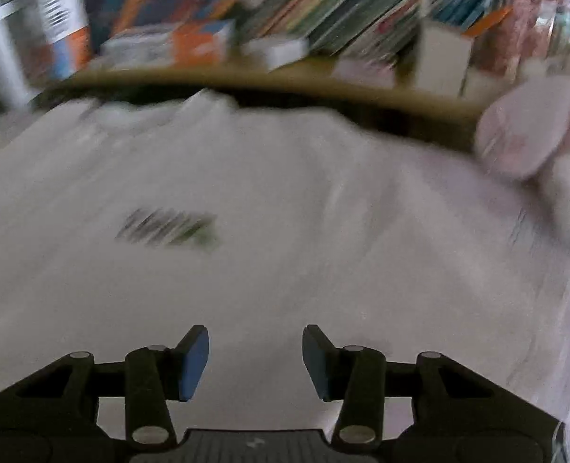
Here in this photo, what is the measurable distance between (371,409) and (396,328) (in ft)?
0.50

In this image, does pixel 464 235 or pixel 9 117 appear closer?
pixel 464 235

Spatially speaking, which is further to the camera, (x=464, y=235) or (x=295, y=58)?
(x=295, y=58)

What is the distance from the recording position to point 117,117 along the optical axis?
345 millimetres

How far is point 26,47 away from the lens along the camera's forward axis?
366 millimetres

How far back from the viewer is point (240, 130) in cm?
32.0

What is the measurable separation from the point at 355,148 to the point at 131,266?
20.6cm

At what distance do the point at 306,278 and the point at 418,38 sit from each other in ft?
0.94

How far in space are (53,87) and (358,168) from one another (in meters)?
0.41

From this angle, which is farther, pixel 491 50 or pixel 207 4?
pixel 207 4

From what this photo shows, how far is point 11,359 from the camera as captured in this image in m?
0.17

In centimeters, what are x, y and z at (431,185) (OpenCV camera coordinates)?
(13.1, -4.2, 29.5)

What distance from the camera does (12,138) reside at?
0.34 meters

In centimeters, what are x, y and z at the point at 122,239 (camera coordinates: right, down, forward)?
(-11.9, 0.5, 24.0)

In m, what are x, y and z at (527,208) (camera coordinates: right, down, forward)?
(0.238, -0.025, 0.284)

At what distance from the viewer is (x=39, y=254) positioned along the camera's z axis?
22.6 centimetres

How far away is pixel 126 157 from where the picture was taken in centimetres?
30.1

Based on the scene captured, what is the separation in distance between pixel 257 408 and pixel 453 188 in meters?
0.25

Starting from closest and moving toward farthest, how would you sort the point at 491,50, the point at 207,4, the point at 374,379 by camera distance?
the point at 374,379 < the point at 491,50 < the point at 207,4

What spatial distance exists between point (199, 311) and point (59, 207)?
168mm

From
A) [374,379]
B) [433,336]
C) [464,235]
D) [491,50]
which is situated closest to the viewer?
[374,379]

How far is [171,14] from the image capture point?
35.8cm

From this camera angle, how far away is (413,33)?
1.090 feet
